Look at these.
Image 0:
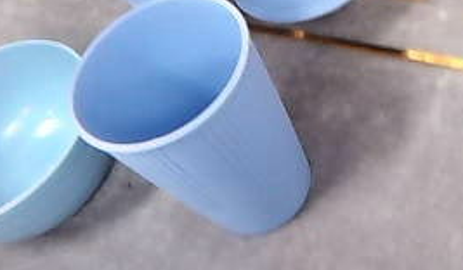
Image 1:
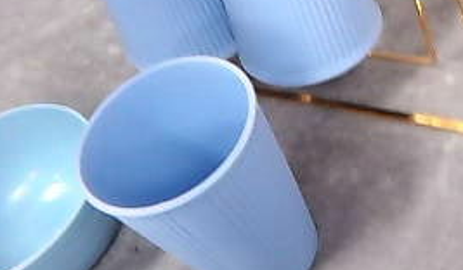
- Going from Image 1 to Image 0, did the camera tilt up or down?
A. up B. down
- B
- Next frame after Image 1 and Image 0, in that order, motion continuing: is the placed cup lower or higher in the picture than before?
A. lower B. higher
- B
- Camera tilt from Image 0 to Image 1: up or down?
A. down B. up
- B
